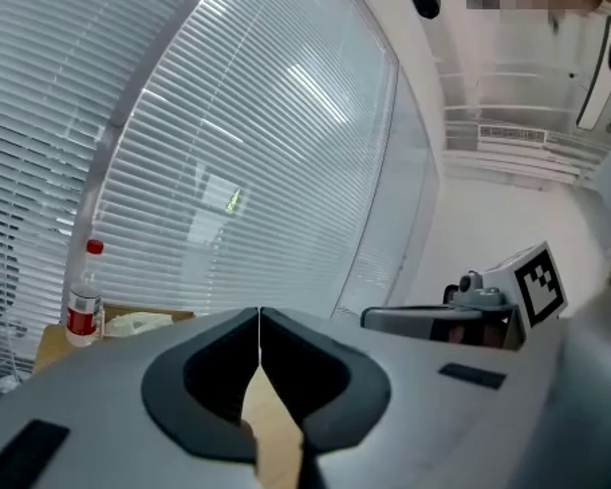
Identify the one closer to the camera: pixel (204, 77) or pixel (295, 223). pixel (204, 77)
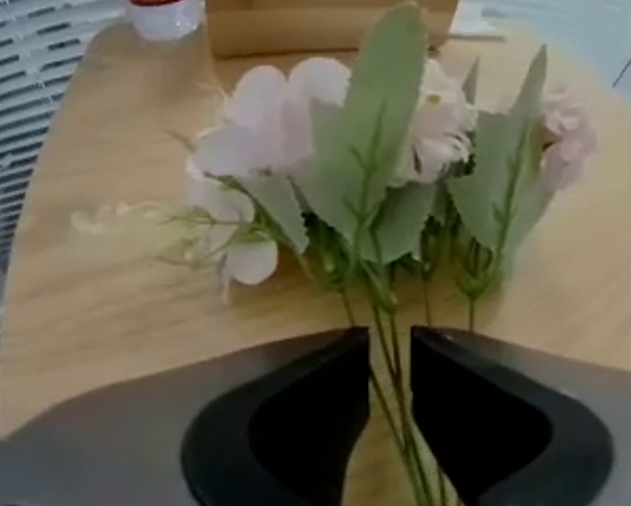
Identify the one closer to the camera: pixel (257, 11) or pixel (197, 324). pixel (197, 324)
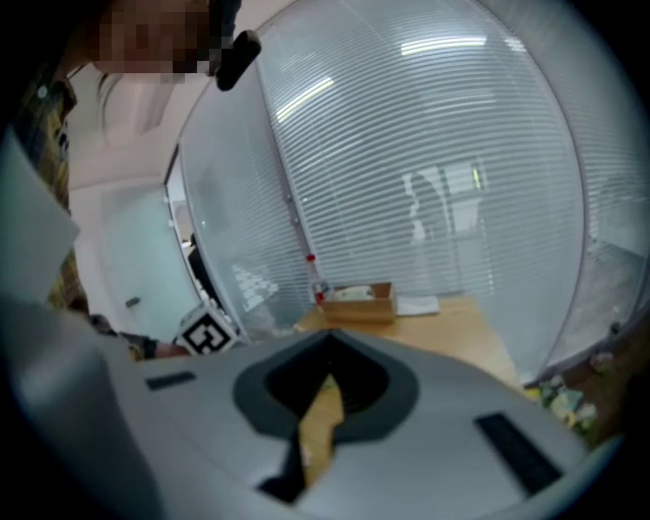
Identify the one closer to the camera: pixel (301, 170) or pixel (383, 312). pixel (383, 312)
